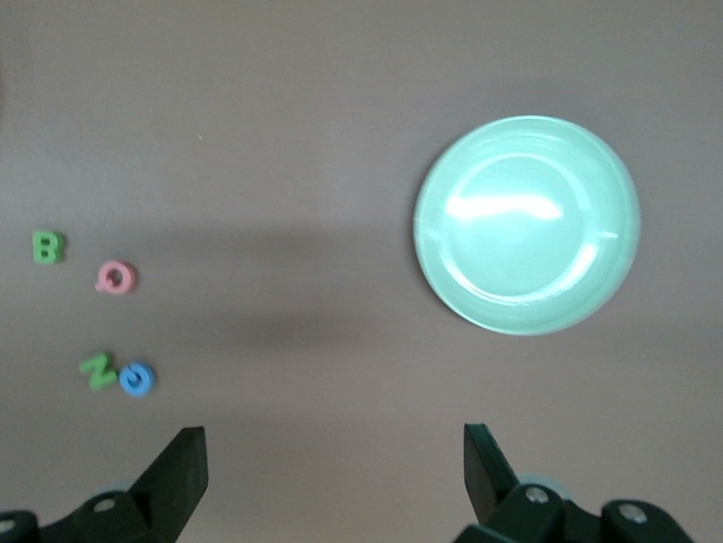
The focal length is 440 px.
What's the range from the camera to the green plate? (Unit: cm)
Answer: about 40.9 cm
Am I right that the green plate is wider than 10 cm? Answer yes or no.
Answer: yes
